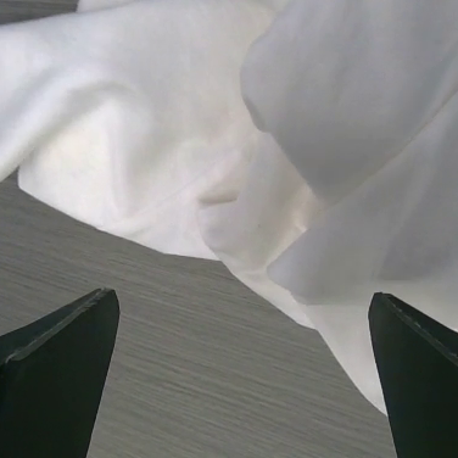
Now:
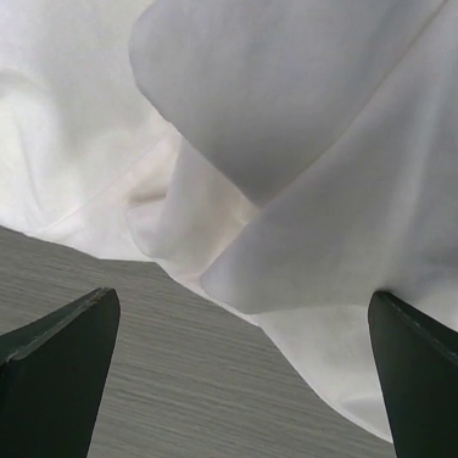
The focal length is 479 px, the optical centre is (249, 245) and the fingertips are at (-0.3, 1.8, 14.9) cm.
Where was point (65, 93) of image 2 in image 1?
[158, 104]
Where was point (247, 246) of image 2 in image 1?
[311, 243]
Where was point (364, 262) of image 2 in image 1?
[414, 264]
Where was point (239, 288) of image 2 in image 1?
[302, 279]
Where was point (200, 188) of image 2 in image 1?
[267, 192]
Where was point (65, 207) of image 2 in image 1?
[140, 205]
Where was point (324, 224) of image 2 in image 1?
[382, 227]
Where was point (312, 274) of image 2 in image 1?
[367, 271]
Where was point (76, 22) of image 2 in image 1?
[173, 47]
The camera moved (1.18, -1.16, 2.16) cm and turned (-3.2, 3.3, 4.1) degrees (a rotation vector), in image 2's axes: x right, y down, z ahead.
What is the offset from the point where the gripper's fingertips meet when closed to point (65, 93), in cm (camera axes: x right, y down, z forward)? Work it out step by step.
Match in image 1: (158, 104)
Lens distortion: small
With the camera's turn undone = (158, 104) rotated by (3.2, -3.3, -4.1) degrees = (116, 80)
Shift in x = 116 - 65 = 51 px
Pixels from centre = 116 - 249 = -133 px
Depth = (focal length × move right - pixels from centre × move ahead) / shift = (479 × 1.18 - (-133) × 2.16) / 51 = (565.22 - (-287.28)) / 51 = 852.5 / 51 = 16.7 cm
Right of the camera = (x - centre x) × depth / focal length = (65 - 249) × 16.7 / 479 = -6.4 cm
Down from the camera = (y - centre y) × depth / focal length = (93 - 245) × 16.7 / 479 = -5.3 cm
Offset = (right, down, depth) - fingertips = (-6.4, -5.3, 16.7) - (-0.3, 1.8, 14.9) = (-6.1, -7.1, 1.8) cm
Would closing now pinch that exact spot? no
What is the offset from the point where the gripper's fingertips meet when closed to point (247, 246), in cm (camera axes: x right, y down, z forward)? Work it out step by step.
Match in image 1: (311, 243)
Lens distortion: small
With the camera's turn undone = (311, 243) rotated by (3.2, -3.3, -4.1) degrees = (282, 213)
Shift in x = 282 - 247 = 35 px
Pixels from centre = 282 - 249 = 33 px
Depth = (focal length × move right - pixels from centre × move ahead) / shift = (479 × 1.18 - 33 × 2.16) / 35 = (565.22 - 71.28) / 35 = 493.94 / 35 = 14.1 cm
Right of the camera = (x - centre x) × depth / focal length = (247 - 249) × 14.1 / 479 = -0.1 cm
Down from the camera = (y - centre y) × depth / focal length = (246 - 245) × 14.1 / 479 = 0.0 cm
Offset = (right, down, depth) - fingertips = (-0.1, 0.0, 14.1) - (-0.3, 1.8, 14.9) = (0.2, -1.8, -0.8) cm
Would closing now pinch that exact spot? maybe
